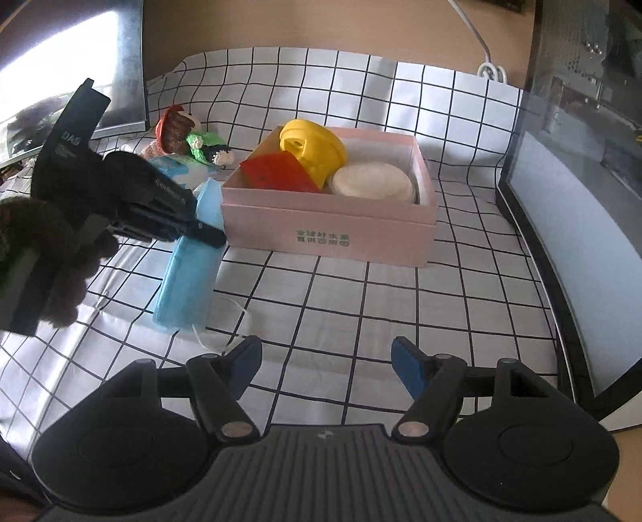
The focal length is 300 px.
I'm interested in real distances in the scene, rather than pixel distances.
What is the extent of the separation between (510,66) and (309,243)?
408 mm

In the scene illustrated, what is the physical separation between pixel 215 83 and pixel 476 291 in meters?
0.50

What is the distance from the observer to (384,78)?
375 mm

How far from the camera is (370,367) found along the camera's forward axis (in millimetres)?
192

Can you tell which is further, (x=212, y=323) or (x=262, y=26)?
(x=262, y=26)

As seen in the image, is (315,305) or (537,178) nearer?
(315,305)

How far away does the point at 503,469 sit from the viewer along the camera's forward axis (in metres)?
0.04

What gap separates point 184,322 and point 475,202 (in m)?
0.37

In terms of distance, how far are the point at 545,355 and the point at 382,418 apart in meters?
0.15

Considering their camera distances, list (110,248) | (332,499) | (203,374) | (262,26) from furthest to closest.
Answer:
(262,26) > (110,248) > (203,374) > (332,499)

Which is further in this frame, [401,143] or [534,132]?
[401,143]

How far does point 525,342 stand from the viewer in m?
0.20

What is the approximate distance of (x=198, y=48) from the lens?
378 millimetres

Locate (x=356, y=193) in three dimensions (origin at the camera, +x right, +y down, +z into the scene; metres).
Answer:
(0.030, -0.086, 0.304)

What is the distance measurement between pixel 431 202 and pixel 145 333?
0.857 feet

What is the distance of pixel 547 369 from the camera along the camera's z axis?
18.2 centimetres

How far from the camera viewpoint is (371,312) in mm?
228

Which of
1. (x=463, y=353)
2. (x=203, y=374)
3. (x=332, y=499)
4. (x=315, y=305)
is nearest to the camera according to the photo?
(x=332, y=499)

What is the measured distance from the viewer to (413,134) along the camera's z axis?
40.7 centimetres

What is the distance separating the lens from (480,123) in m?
0.35

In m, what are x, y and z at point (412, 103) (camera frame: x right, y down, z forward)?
(0.127, -0.258, 0.385)

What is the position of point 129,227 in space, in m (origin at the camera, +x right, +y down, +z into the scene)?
(-0.142, -0.035, 0.180)

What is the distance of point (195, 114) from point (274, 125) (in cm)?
13.9
